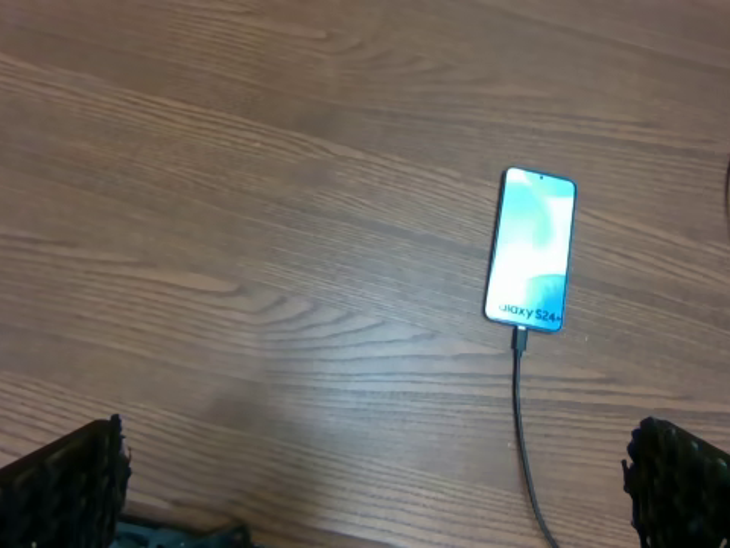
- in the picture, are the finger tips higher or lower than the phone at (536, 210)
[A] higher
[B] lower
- [B]
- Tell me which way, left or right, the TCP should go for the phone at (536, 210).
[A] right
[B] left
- [A]
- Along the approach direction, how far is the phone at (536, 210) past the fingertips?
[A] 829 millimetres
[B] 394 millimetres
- [B]
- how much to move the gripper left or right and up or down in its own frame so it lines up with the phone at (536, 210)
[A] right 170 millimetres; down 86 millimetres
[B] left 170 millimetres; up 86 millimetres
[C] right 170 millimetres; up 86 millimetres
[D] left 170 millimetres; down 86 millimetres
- [A]
